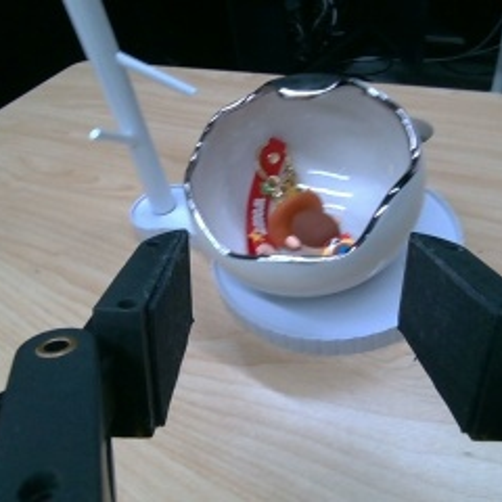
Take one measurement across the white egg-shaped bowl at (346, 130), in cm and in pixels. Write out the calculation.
Real size ≈ 12.4 cm
Edge pixels: (305, 76), (305, 295)
Size in pixels = 295 − 76 = 219 px
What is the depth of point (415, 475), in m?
0.212
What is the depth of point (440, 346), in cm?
8.9
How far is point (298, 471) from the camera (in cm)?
22.3
